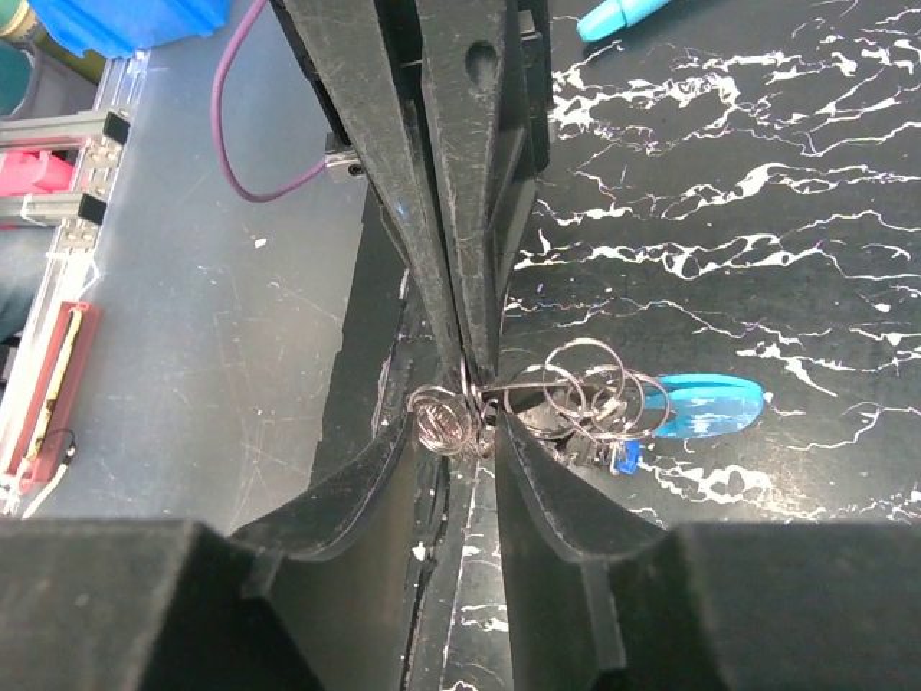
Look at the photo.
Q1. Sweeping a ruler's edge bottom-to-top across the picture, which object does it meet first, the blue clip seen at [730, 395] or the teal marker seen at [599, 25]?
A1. the blue clip

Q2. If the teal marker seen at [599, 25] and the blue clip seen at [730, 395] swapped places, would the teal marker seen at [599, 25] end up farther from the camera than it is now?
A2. no

